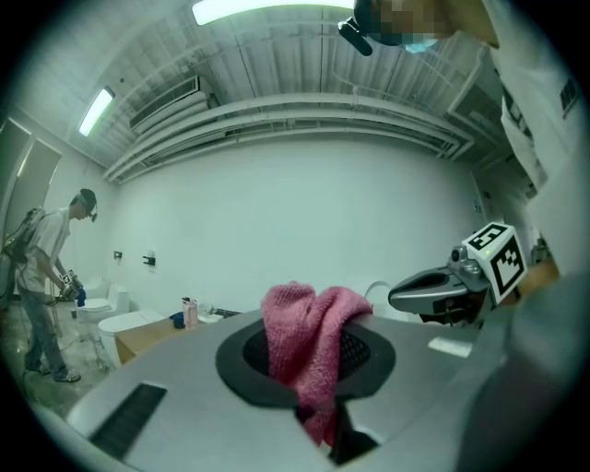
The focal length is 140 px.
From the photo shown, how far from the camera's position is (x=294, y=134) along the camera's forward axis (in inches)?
52.15

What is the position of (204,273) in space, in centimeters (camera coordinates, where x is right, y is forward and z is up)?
(-89.4, 118.7, -37.3)

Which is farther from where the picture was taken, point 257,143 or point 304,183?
point 257,143

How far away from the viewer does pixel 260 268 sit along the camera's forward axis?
3.771 feet

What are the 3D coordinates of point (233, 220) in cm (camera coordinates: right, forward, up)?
(-59.8, 126.3, 13.8)

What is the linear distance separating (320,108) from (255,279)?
68.19 inches

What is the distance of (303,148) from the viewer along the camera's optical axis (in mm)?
1372

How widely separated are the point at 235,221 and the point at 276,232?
420 millimetres

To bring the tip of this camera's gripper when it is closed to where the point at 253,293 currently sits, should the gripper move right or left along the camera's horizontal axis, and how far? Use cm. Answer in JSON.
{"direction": "left", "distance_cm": 36.8}

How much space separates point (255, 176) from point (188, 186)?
92.6 cm

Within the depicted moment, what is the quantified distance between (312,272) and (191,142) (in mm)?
2211

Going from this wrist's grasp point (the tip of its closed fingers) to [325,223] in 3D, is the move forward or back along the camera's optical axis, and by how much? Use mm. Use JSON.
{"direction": "forward", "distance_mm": 1073}

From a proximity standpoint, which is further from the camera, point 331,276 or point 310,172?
point 310,172

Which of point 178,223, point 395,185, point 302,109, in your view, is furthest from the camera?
point 178,223

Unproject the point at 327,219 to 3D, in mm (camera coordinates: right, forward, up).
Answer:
(275, 1189, 133)

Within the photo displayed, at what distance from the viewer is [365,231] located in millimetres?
1147

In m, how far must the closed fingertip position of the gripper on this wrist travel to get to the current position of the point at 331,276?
1.068

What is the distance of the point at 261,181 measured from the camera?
1.327 m

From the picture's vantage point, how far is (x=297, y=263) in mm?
1135

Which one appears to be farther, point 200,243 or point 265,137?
point 265,137

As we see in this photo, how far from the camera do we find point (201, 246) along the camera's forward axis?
124.6 cm

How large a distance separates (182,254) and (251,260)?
845 millimetres

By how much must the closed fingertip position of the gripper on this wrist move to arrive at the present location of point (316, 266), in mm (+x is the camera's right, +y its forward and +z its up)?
(161, 1011, -209)

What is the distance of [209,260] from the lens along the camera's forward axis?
120.7cm

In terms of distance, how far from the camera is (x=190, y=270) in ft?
3.957

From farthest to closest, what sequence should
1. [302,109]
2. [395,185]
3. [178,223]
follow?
[178,223] > [395,185] > [302,109]

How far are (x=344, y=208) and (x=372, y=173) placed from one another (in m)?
0.531
